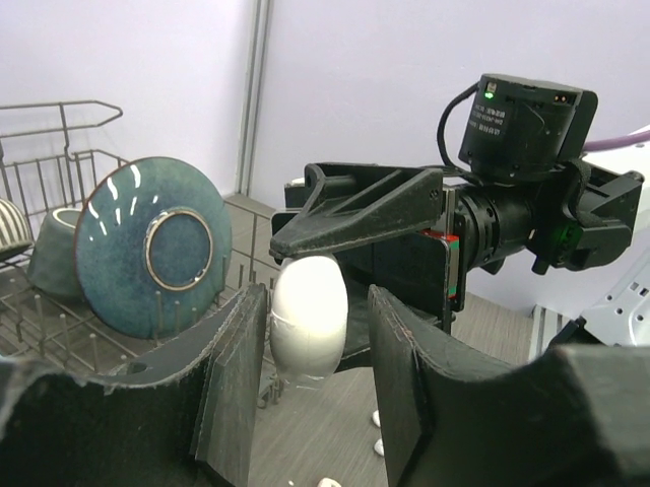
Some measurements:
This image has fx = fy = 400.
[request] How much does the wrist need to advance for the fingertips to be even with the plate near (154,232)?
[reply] 0.201 meters
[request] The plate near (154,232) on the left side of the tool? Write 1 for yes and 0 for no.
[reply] 1
